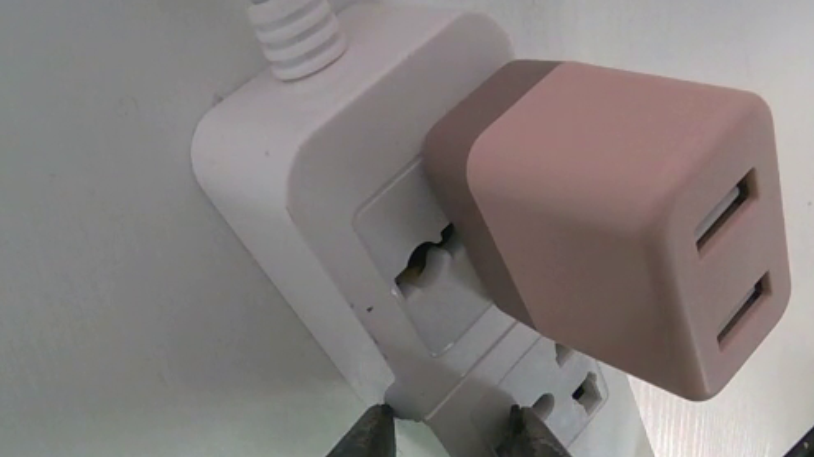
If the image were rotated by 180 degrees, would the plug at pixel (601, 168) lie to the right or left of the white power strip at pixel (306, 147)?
Left
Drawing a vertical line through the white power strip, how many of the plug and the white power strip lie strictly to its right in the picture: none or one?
One
